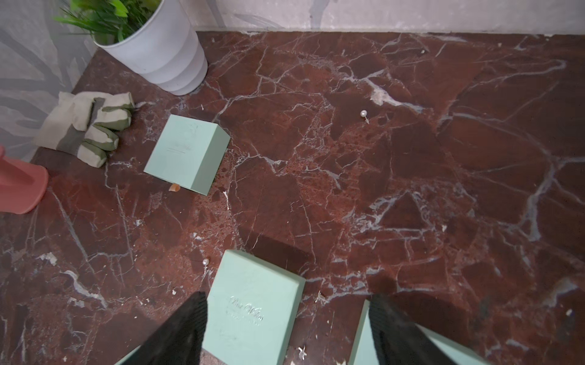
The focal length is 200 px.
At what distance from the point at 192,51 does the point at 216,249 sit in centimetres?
28.8

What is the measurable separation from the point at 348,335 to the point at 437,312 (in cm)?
8.7

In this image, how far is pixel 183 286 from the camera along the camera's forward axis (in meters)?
0.272

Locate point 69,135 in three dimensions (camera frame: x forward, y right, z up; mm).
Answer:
(424, -446, 92)

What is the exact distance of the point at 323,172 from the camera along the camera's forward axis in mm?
265

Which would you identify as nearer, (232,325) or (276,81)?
(232,325)

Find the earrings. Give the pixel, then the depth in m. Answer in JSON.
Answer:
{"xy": [363, 113], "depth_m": 0.266}

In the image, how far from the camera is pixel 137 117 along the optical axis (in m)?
0.394

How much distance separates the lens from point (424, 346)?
6.3cm

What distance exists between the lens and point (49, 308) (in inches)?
12.69

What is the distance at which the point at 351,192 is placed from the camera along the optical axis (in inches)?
9.76

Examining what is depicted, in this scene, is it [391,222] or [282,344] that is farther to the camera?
[391,222]

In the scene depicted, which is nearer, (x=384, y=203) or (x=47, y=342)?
(x=384, y=203)

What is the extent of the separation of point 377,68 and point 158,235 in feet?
1.267

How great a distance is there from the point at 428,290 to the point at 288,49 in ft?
1.184

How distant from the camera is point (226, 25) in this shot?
0.422 metres

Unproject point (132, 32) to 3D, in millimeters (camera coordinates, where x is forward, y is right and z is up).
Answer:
(287, -215, 198)

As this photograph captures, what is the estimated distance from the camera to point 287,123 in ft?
0.982

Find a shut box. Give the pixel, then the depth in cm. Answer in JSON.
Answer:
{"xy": [253, 303], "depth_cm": 20.8}
